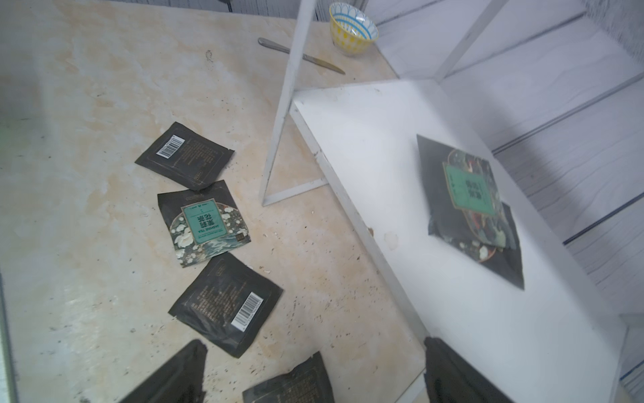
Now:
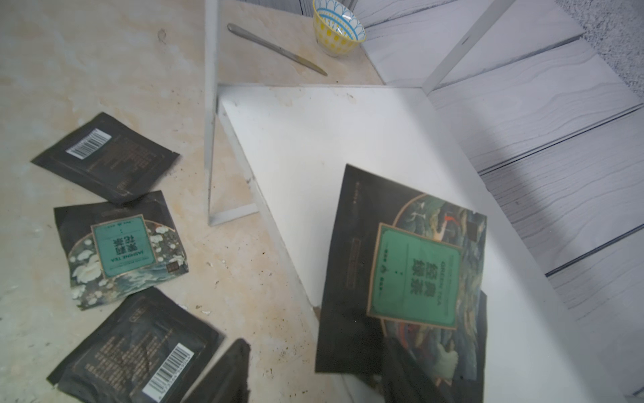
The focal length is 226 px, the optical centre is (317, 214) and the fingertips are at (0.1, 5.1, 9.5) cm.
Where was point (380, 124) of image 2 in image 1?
[401, 109]
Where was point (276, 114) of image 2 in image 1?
[327, 107]
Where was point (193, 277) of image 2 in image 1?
[255, 245]
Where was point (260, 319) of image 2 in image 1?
[308, 278]
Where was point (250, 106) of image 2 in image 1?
[312, 104]
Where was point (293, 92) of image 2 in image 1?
[337, 91]
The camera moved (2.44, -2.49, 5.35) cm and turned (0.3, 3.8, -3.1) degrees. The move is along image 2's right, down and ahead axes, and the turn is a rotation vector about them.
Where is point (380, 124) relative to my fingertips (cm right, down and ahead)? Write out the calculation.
Same point in image 1: (401, 109)
Lens distortion: small
Without the rotation = (401, 109) rotated by (-0.3, -3.8, 3.1) degrees = (389, 117)
Disparity in x = 389 - 380 = 9 px, too small to triangulate
Estimated depth: about 16.9 cm
Right of the camera: about 4.7 cm
Down from the camera: about -6.3 cm
Offset = (right, down, depth) - fingertips = (4.7, -6.3, 16.9) - (0.1, 5.1, 9.5) = (4.6, -11.4, 7.4) cm
Between the fingers? no
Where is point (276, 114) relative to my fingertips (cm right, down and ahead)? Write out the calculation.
Same point in image 1: (327, 107)
Lens distortion: small
Without the rotation = (327, 107) rotated by (-0.3, -3.8, 3.1) degrees = (318, 109)
Disparity in x = 318 - 276 = 42 px
Pixels from centre = 318 - 317 = 1 px
Depth = (focal length * move right - pixels from centre * move ahead) / disparity = (226 * 2.44 - 1 * 5.35) / 42 = (551.44 - 5.35) / 42 = 546.09 / 42 = 13.0 cm
Right of the camera: about -2.4 cm
Down from the camera: about -5.4 cm
Offset = (right, down, depth) - fingertips = (-2.4, -5.4, 13.0) - (0.1, 5.1, 9.5) = (-2.5, -10.5, 3.5) cm
Between the fingers? no
